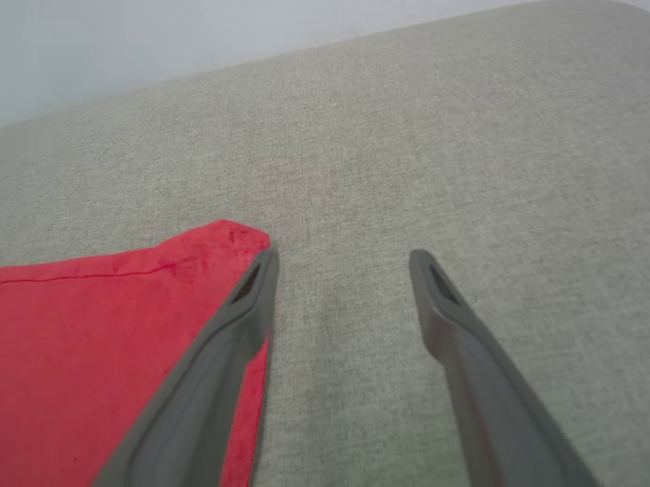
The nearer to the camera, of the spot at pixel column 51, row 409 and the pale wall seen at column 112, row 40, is the spot at pixel column 51, row 409.
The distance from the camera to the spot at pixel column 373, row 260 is 6 in.
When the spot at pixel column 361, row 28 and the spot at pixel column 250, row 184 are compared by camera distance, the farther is the spot at pixel column 361, row 28.
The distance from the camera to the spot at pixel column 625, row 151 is 6 in.
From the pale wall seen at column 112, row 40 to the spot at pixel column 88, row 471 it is 20 in.
